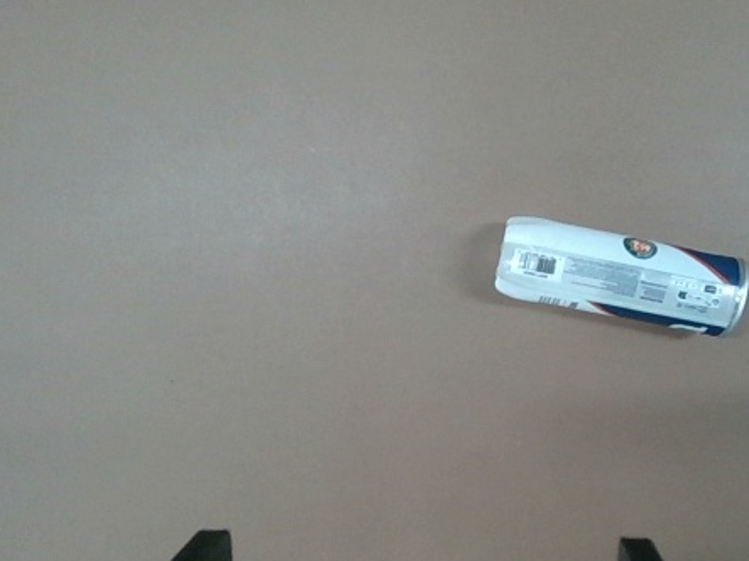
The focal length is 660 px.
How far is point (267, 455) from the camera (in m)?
0.663
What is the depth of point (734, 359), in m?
0.640
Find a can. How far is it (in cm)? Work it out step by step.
Position in the image: (557, 264)
Edges: (502, 253), (746, 300)
Size in pixels = sqrt((746 - 502)^2 + (300 - 253)^2) = 248 px
Actual size ≈ 21.4 cm
Distance = focal length * actual size / size in pixels = 660 * 21.4 / 248 = 57.0 cm
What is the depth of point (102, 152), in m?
0.631
